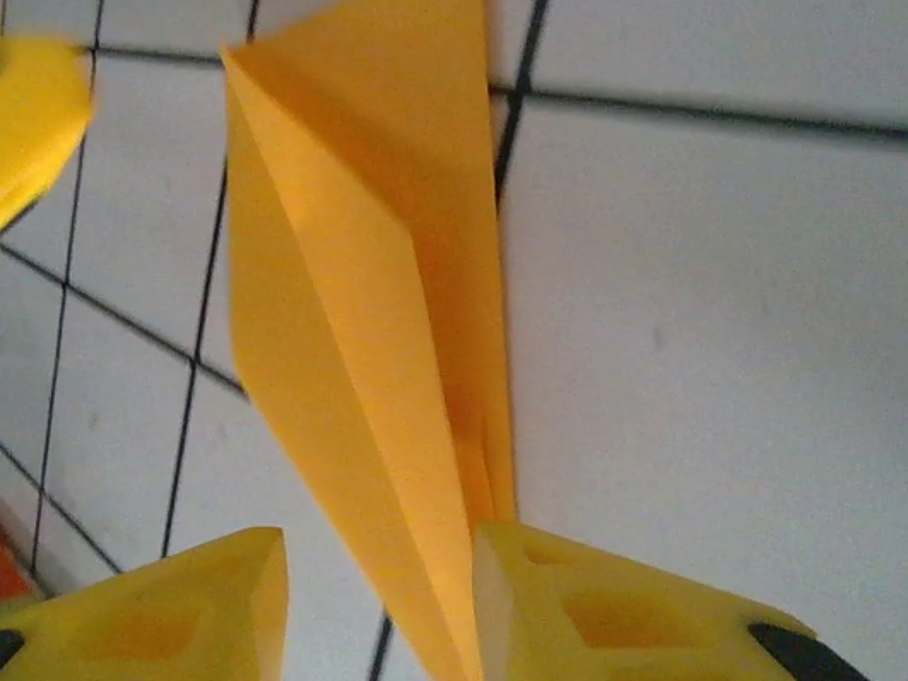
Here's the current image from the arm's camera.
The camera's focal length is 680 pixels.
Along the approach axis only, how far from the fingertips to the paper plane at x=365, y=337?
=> Around 8.4 centimetres
